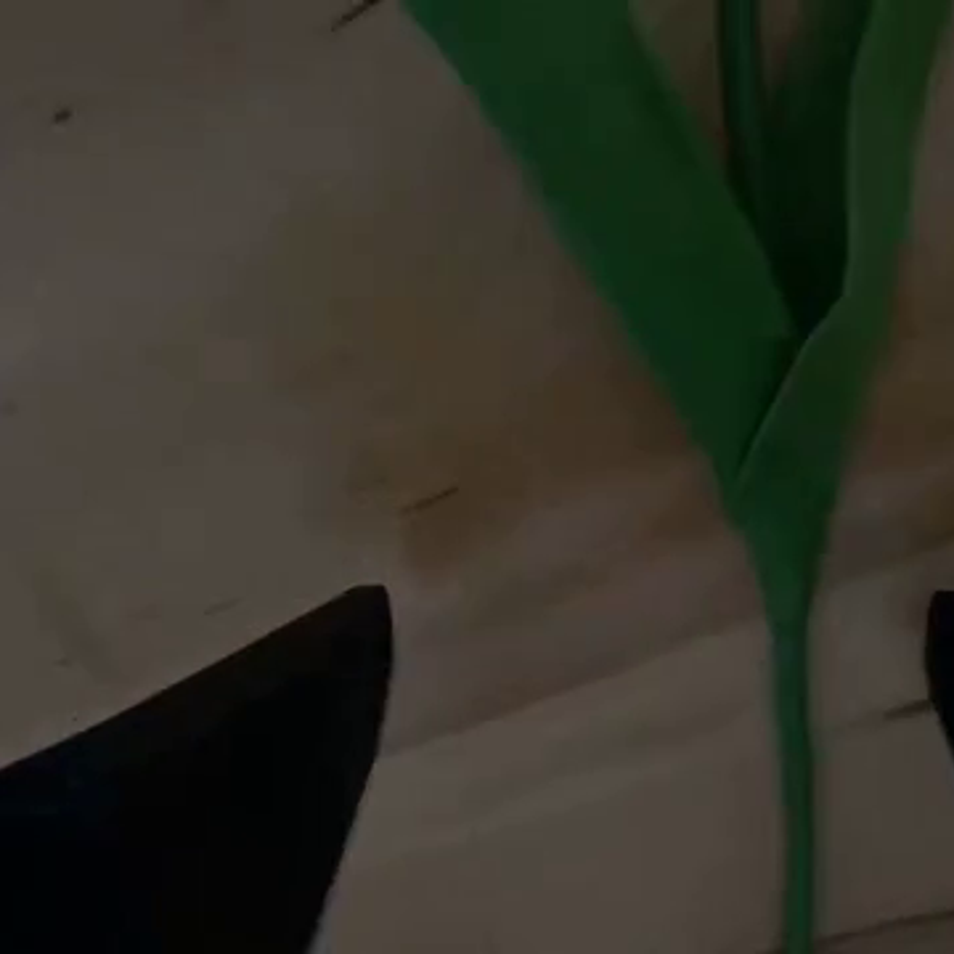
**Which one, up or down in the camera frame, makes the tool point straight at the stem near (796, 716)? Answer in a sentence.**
The gripper should go down.

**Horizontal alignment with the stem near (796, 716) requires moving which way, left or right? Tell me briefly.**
Right.

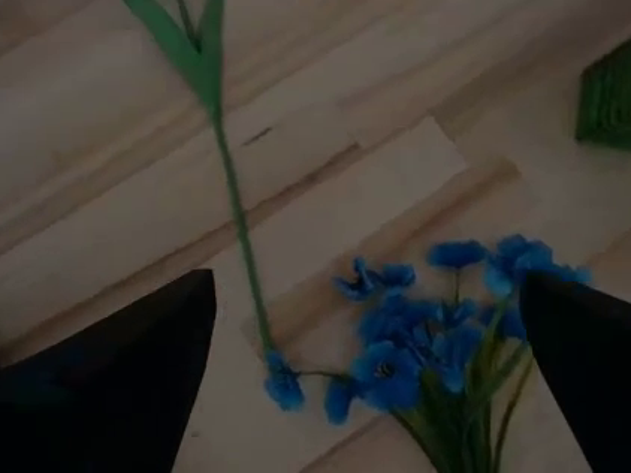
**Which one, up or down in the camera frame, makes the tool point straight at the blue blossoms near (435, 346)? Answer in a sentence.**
The gripper should go down.

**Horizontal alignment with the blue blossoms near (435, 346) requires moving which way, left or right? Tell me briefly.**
Right.

